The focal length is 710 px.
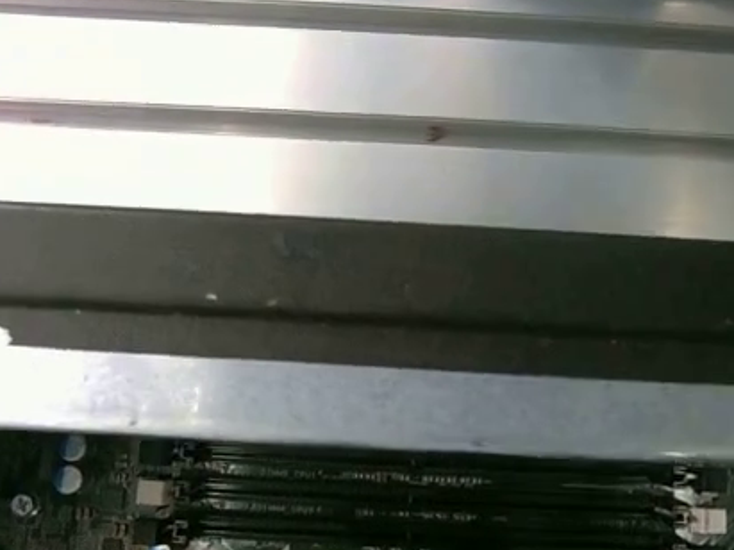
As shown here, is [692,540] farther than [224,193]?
No

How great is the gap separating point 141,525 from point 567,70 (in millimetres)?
195

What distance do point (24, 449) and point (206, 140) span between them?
112 millimetres

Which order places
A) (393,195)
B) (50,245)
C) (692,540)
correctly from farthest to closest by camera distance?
(393,195), (692,540), (50,245)

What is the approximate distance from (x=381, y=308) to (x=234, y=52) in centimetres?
21.4

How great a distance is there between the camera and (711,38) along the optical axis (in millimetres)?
242

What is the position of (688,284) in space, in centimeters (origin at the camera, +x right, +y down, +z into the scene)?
(2.6, 0.1, 5.6)

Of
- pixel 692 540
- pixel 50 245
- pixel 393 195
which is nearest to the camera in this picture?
pixel 50 245

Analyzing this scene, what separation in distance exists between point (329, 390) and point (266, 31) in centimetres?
21.7

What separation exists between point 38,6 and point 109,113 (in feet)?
0.152

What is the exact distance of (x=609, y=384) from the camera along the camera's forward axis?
2.20 inches

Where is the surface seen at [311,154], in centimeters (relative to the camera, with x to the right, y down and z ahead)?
(-1.8, -4.1, 24.4)

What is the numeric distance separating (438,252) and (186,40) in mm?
220

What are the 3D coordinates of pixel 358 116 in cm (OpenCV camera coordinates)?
(-0.3, -5.4, 24.6)

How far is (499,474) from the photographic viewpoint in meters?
0.197

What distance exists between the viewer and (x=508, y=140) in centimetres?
24.5

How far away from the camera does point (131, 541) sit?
20.2 cm

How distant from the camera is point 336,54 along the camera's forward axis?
24.8 cm

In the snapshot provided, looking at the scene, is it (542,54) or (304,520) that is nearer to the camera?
(304,520)

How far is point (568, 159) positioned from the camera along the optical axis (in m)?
0.240

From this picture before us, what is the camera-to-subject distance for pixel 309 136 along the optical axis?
0.247m

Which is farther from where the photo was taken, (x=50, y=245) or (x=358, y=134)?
(x=358, y=134)

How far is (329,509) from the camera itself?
0.200 metres
